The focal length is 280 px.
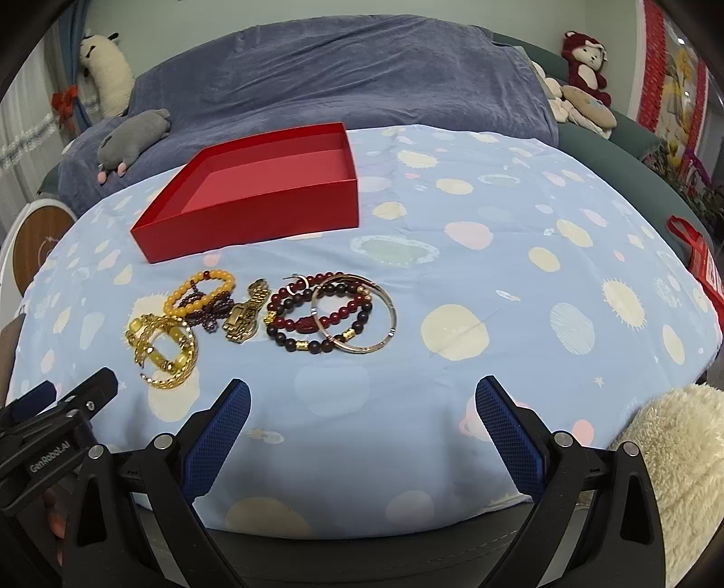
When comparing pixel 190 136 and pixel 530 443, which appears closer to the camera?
pixel 530 443

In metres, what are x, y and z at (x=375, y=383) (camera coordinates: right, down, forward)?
(0.007, 0.046, 0.160)

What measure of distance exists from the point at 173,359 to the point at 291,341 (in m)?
0.096

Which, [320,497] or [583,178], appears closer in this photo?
[320,497]

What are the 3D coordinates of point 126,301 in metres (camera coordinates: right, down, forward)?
(-0.244, -0.003, 0.212)

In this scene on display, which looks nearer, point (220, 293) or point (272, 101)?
point (220, 293)

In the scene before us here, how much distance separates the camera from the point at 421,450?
0.132 m

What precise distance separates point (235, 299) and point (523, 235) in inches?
10.85

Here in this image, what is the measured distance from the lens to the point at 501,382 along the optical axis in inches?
6.04

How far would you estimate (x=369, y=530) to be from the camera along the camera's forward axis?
10.6 cm

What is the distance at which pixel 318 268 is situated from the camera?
222mm

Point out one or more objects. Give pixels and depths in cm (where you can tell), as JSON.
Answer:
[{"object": "thin metal bangle", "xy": [388, 311]}, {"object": "empty red box", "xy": [254, 217], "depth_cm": 23.0}]

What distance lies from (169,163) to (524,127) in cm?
138.5

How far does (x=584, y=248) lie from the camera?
9.32 inches

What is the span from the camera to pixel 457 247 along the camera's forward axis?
0.235 meters

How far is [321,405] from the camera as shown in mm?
152

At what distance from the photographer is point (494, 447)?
128 mm

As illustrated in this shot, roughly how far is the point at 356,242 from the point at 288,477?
188 mm
